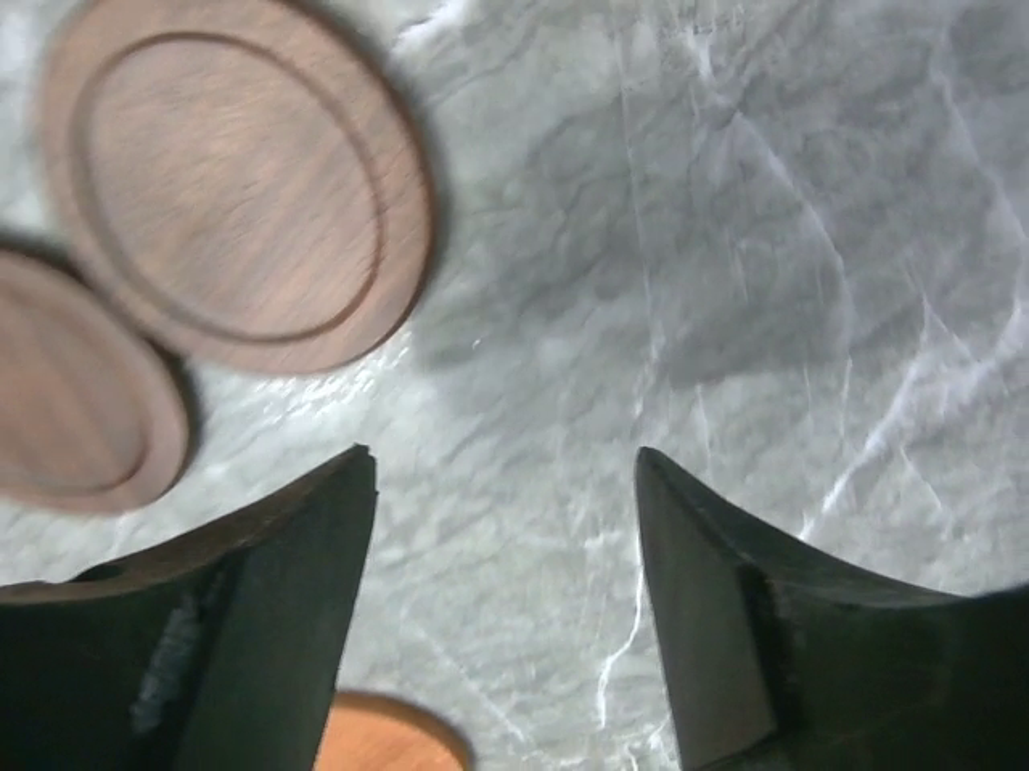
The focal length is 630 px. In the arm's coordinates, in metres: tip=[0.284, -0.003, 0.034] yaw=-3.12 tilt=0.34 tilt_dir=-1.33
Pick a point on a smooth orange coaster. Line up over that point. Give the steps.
Smooth orange coaster: at (373, 731)
Spot straight below the gripper: (515, 401)
Error right in the image ~ -0.058 m
Error up in the image ~ -0.156 m
Image right, in the arm's axes = (cos(yaw), sin(yaw)) = (cos(-3.12), sin(-3.12)) = (-1.000, -0.022)
Image up, in the arm's axes = (-sin(yaw), cos(yaw)) = (0.022, -1.000)
Move = error right * image right + error up * image up = -0.058 * (-1.000, -0.022) + (-0.156) * (0.022, -1.000) = (0.055, 0.157) m
New position = tip + move = (0.284, -0.003) + (0.055, 0.157) = (0.339, 0.154) m
Length of the move = sqrt(0.055**2 + 0.157**2) = 0.166 m
Lined up before the move (within 0.02 m)? 0.166 >= 0.02, so no
